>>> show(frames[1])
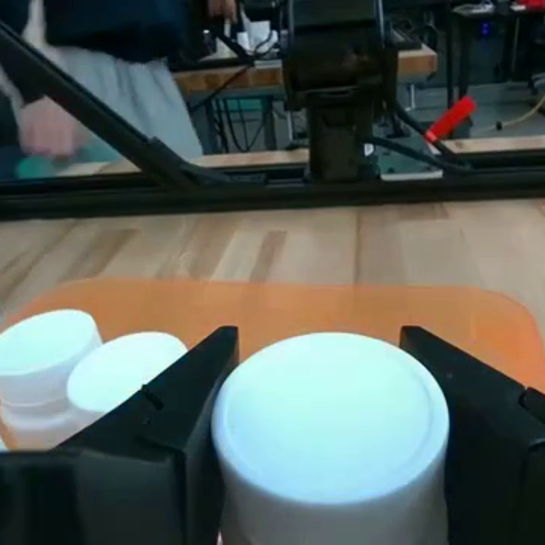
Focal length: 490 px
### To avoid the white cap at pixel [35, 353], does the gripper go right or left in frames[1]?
Right.

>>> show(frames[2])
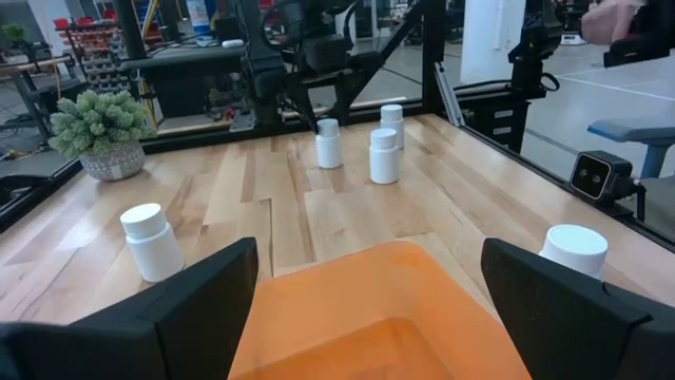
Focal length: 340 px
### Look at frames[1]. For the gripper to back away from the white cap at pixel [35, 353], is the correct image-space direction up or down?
Up.

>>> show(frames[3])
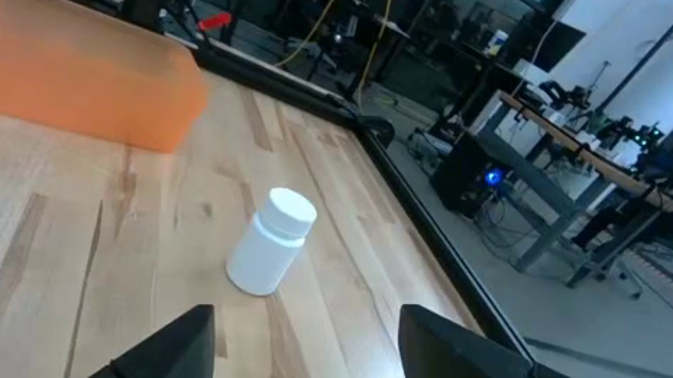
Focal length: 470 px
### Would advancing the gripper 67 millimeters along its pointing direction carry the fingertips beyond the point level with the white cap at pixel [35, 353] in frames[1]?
Yes.

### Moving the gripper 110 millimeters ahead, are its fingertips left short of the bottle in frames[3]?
Yes.

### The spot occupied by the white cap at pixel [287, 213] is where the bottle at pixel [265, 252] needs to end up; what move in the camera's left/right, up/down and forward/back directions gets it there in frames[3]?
Right 14 millimeters; up 25 millimeters; back 15 millimeters.

